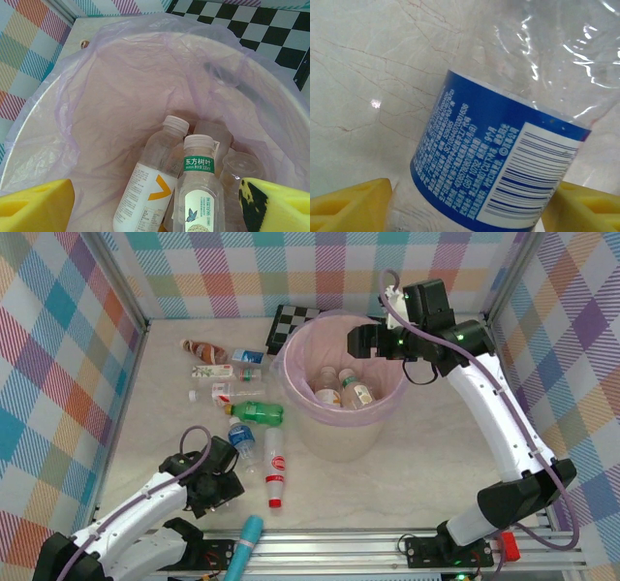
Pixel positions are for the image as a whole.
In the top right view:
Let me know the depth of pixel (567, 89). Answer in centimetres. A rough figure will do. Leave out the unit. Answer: 10
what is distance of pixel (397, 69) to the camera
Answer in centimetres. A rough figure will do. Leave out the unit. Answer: 9
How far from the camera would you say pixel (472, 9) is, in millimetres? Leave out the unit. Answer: 87
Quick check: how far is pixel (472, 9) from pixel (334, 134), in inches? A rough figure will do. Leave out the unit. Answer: 4
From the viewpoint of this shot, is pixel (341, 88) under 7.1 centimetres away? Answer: No.
